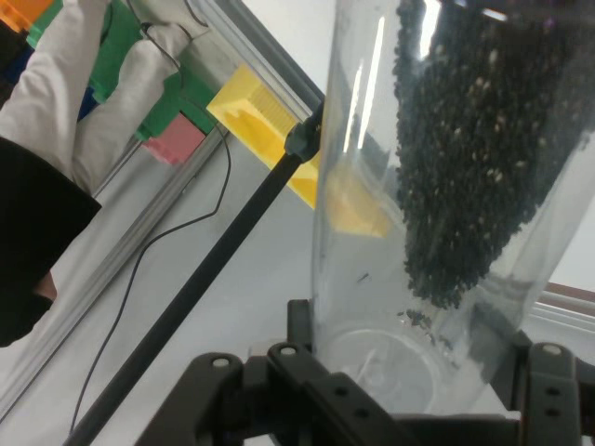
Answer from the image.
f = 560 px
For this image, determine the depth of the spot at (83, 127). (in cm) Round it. 196
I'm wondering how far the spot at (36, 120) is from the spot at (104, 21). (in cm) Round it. 60
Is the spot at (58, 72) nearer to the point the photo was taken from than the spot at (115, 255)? Yes.
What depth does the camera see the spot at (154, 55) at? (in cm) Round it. 212
